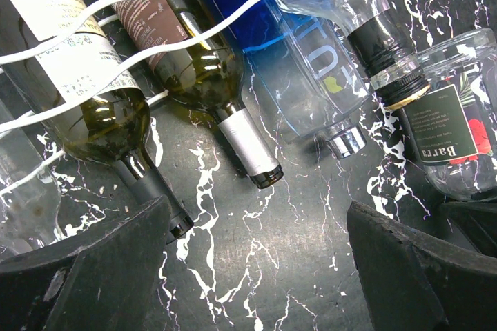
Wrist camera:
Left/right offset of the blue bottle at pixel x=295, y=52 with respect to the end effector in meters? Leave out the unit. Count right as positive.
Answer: +0.031
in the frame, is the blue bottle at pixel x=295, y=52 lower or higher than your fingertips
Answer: higher
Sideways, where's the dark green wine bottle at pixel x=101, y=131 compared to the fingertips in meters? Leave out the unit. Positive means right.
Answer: -0.114
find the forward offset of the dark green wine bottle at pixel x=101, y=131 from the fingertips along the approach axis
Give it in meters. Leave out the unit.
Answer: 0.077
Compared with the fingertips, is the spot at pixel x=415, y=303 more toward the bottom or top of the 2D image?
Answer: bottom
